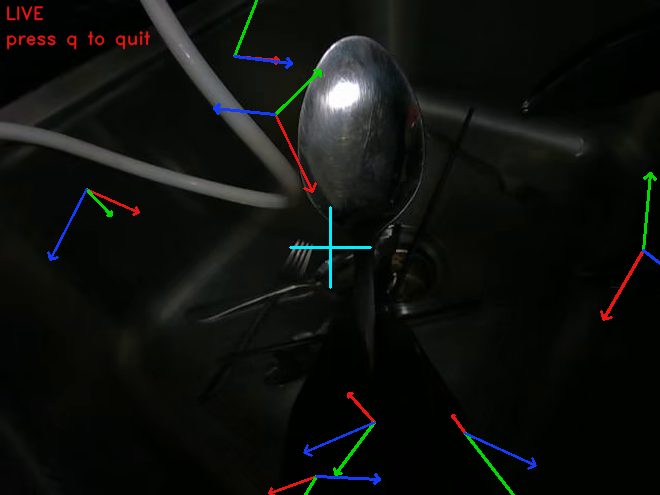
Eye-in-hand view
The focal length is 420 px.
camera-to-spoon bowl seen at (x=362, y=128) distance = 11.8cm.
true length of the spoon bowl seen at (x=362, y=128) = 5.4cm.
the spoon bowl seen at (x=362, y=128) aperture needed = 3.7cm.
